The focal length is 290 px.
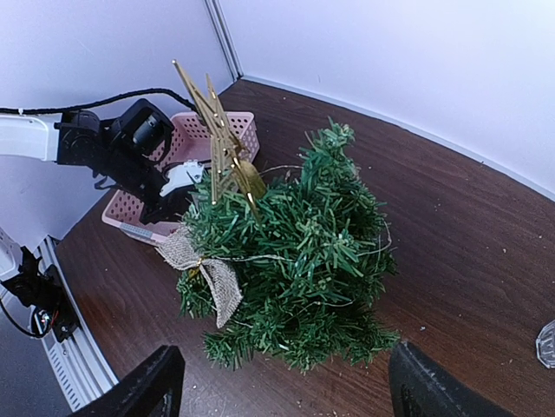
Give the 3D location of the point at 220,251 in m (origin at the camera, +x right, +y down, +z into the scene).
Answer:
(-0.040, 0.030, 0.191)

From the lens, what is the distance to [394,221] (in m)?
0.45

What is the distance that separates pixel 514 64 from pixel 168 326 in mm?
691

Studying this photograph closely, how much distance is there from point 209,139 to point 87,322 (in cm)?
46.3

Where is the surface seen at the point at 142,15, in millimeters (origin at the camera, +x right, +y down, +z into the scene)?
(-335, -461, 550)

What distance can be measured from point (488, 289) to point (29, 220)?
96.0 centimetres

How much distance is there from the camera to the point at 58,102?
0.50m

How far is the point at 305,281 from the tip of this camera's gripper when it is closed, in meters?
0.07

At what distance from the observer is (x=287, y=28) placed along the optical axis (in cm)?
59.7

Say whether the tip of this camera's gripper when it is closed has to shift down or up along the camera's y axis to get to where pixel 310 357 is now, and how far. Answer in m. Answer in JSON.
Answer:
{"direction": "down", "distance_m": 0.046}

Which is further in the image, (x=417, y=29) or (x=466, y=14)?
(x=417, y=29)

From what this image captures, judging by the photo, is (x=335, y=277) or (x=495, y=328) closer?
(x=335, y=277)

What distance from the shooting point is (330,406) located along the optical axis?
0.31 m

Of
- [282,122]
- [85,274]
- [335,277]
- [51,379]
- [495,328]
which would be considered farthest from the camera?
[282,122]

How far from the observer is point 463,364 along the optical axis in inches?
11.74

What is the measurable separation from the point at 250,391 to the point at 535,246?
496 mm

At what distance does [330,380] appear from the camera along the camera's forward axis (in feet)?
1.08

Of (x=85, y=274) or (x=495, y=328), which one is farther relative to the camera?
(x=85, y=274)

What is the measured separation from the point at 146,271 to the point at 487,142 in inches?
26.96

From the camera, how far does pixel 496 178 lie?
446mm

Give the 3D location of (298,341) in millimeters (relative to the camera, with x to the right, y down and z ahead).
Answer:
(11, 90, 182)

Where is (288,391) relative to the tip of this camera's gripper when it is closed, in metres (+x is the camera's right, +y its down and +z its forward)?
(0.007, 0.186, 0.240)

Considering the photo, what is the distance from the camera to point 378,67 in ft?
1.73

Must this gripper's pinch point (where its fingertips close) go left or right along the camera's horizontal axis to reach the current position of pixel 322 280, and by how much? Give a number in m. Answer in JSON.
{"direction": "right", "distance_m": 0.021}

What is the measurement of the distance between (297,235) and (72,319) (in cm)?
53.1

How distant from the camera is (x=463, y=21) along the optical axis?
339mm

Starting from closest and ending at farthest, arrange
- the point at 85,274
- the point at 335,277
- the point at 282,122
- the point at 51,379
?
the point at 335,277
the point at 51,379
the point at 85,274
the point at 282,122
